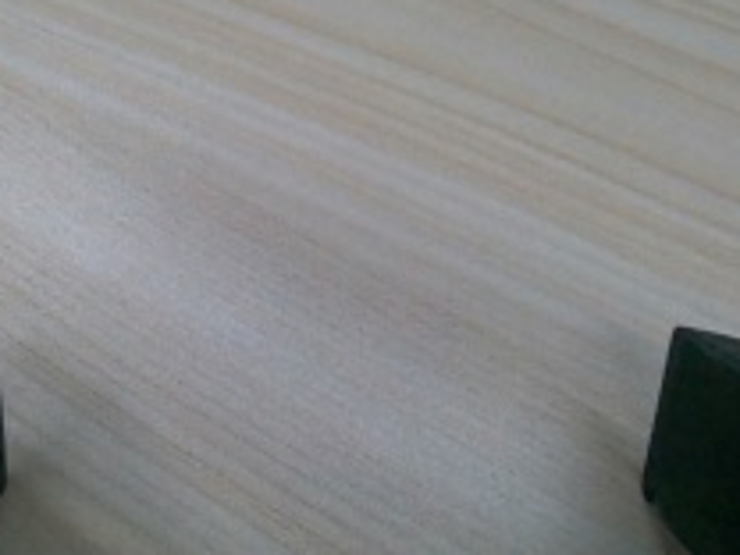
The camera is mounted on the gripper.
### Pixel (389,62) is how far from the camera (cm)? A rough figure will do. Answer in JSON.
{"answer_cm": 14}

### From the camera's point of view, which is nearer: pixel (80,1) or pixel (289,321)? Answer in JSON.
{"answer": "pixel (289,321)"}

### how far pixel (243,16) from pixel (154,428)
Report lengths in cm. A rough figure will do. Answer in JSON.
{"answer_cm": 8}

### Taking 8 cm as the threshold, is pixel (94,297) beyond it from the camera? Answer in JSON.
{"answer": true}

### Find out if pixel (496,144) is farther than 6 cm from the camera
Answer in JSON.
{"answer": true}

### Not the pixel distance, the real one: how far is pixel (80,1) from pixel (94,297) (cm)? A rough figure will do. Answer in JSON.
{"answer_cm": 6}

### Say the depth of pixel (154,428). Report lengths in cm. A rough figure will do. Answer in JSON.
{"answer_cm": 10}

